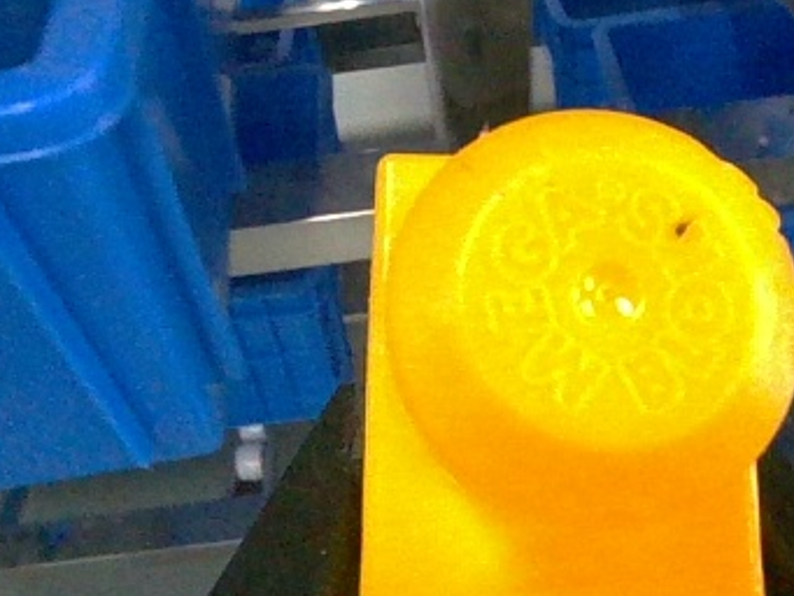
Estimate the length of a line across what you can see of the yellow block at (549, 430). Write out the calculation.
Actual span ≈ 2.9 cm
Edge pixels: (366, 430), (776, 430)
Span in pixels = 776 - 366 = 410 px
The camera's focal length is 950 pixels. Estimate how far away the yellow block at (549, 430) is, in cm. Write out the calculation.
Depth = focal length × actual span / span in pixels = 950 × 2.9 / 410 = 6.7 cm
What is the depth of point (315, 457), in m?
0.077
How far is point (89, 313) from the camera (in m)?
0.268
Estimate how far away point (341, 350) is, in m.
0.748
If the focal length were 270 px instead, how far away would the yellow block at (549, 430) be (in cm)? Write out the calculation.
Depth = focal length × actual span / span in pixels = 270 × 2.9 / 410 = 1.9 cm
